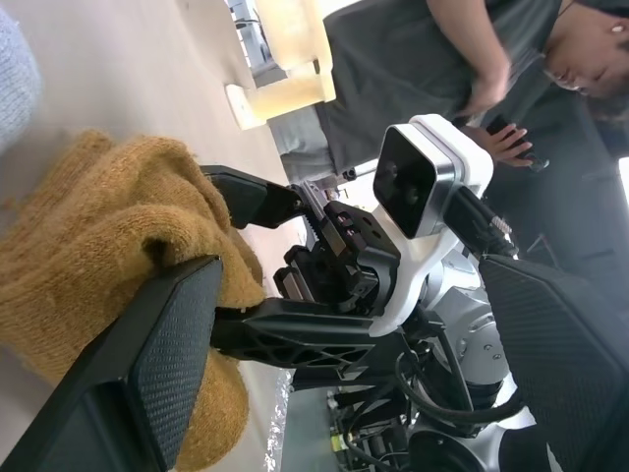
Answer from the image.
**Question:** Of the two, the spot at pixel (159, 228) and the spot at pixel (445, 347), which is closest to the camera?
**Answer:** spot at pixel (159, 228)

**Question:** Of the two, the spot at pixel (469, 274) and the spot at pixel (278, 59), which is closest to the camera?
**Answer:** spot at pixel (469, 274)

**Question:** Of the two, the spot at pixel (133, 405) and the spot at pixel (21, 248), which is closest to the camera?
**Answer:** spot at pixel (133, 405)

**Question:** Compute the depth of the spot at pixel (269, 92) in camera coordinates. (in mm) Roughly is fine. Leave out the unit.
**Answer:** 445

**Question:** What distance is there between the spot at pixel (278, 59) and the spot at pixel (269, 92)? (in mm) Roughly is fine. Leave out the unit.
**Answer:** 70

